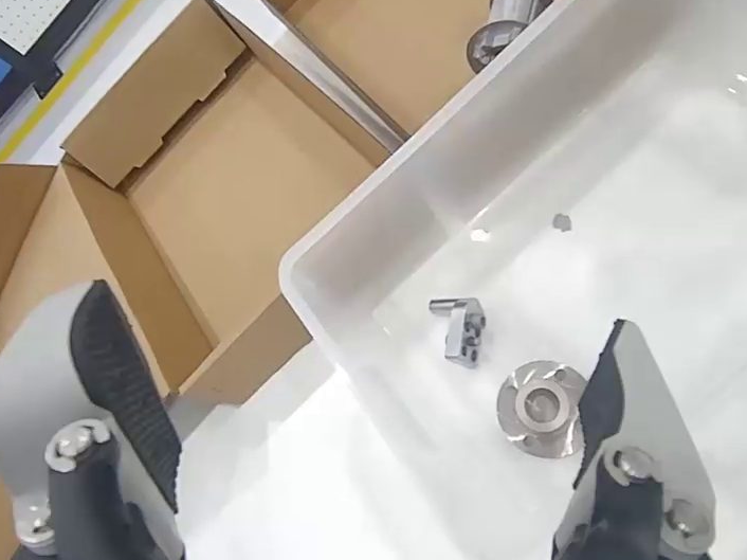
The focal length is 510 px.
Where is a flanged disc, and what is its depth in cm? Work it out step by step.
Position in the image: (538, 407)
Edge pixels: (535, 456), (544, 360)
Apparent size = √((544 − 535)² + (456 − 360)²) = 96 px
True size ≈ 5.5 cm
Depth = focal length × true size / apparent size = 510 × 5.5 / 96 = 29.2 cm
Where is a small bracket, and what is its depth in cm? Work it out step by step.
Position in the image: (461, 330)
Edge pixels: (457, 297), (457, 362)
Apparent size = 362 − 297 = 65 px
True size ≈ 4.0 cm
Depth = focal length × true size / apparent size = 510 × 4.0 / 65 = 31.4 cm
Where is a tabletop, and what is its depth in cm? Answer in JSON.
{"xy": [301, 479], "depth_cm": 35.7}
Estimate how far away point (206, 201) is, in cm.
46.8
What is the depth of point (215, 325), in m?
0.425
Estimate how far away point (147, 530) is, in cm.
8.0
